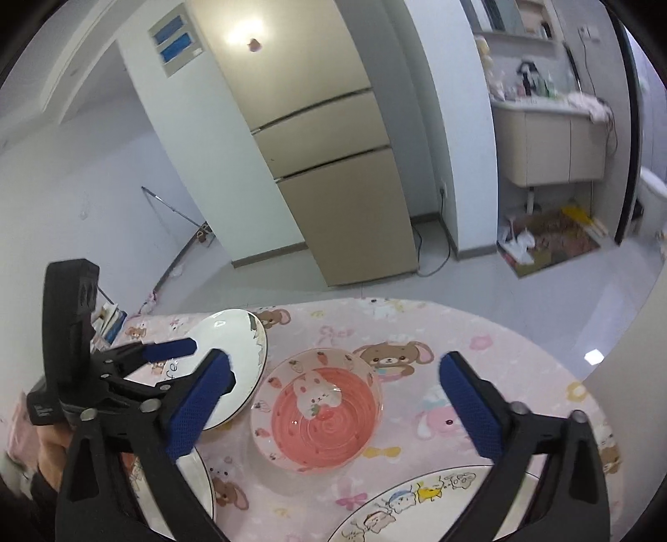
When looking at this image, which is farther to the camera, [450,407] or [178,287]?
[178,287]

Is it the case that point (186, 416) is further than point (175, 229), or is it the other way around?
point (175, 229)

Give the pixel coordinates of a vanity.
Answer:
[550,141]

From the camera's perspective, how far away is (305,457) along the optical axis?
0.195 m

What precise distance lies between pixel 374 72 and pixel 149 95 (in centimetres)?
154.4

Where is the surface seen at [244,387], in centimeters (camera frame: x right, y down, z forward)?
(-11.6, 14.5, 30.5)

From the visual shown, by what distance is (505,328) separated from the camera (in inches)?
9.51

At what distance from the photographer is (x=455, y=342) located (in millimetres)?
257

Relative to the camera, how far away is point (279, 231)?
6.200 feet

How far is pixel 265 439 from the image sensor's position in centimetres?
19.5

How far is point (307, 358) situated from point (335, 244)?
1.052m

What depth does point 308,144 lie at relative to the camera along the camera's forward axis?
93.6cm

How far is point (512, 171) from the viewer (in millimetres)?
969

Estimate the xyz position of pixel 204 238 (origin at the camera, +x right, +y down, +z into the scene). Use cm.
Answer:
(-169.2, -53.3, 307.1)

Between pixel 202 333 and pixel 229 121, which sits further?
pixel 229 121

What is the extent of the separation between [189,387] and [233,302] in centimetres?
181.9

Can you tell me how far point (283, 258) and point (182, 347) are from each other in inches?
69.80

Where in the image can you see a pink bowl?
(321, 412)

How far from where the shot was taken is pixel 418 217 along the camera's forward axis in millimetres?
1688

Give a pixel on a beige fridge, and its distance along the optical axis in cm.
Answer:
(333,138), 90.7 cm
